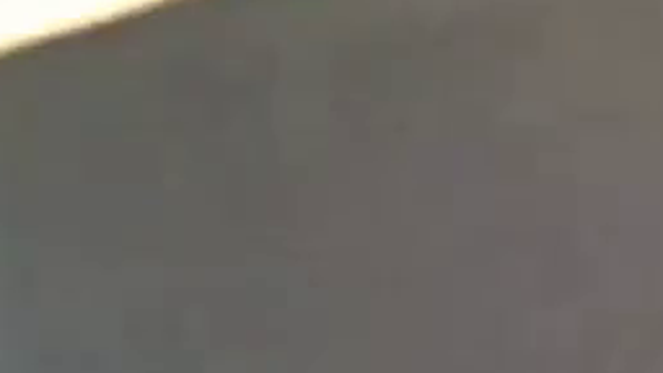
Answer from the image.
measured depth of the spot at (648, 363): 16.9 cm
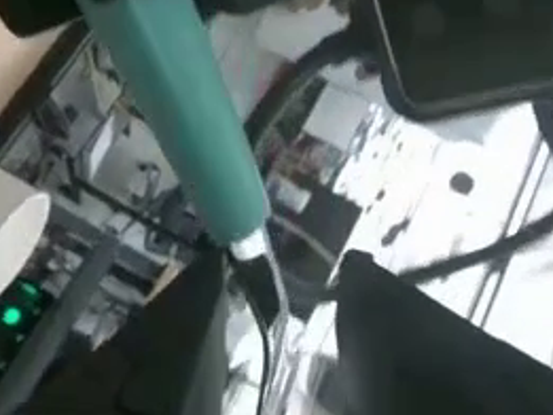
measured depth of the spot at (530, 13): 15.9 cm
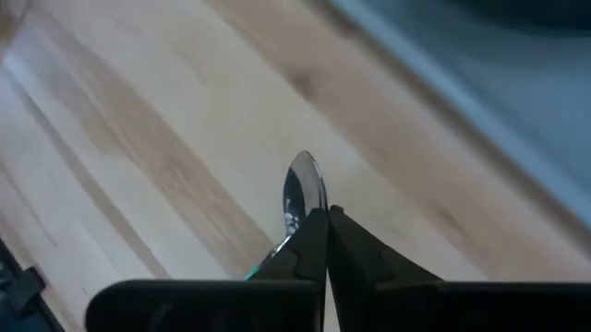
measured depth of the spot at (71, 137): 26.9 cm
